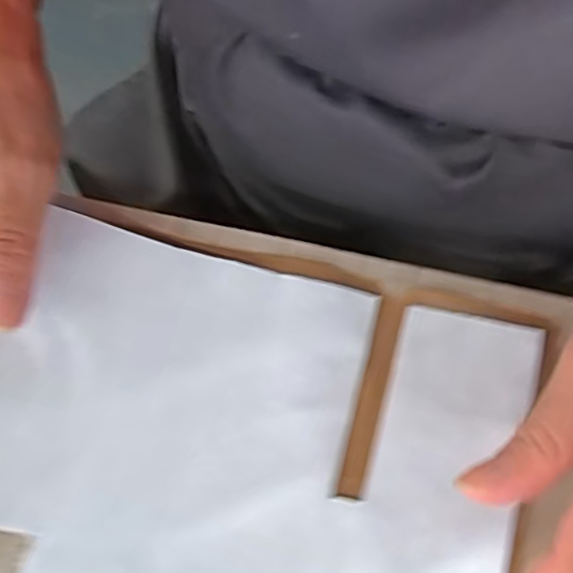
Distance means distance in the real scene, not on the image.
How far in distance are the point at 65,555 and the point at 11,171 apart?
0.144 metres

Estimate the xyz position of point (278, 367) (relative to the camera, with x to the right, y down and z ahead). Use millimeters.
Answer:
(-3, 36, 268)

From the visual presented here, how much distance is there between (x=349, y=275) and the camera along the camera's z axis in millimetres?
288

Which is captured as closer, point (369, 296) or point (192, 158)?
point (369, 296)

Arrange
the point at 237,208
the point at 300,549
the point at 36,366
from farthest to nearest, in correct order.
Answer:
the point at 237,208 → the point at 36,366 → the point at 300,549

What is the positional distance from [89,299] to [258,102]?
129 mm

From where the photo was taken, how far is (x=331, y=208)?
1.183 ft

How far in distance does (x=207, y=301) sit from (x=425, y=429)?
110 millimetres

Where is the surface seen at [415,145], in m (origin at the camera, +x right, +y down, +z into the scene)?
(0.061, -0.064, 0.296)

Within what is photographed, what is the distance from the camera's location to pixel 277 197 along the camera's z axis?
371mm

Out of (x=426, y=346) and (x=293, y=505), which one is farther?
(x=426, y=346)

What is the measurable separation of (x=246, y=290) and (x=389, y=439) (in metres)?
0.092

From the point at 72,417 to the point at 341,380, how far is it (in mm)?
112

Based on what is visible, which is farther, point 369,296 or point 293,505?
point 369,296

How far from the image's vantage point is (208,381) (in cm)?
26.7

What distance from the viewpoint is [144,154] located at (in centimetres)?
43.1

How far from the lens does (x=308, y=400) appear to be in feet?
0.859

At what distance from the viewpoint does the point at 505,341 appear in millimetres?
263

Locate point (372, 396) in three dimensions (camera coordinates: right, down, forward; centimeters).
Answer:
(3.8, 4.8, 26.2)

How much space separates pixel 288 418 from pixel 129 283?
0.090 metres

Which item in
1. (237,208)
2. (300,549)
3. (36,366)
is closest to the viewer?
(300,549)

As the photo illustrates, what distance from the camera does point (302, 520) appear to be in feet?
0.792

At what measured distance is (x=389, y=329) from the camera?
275 mm
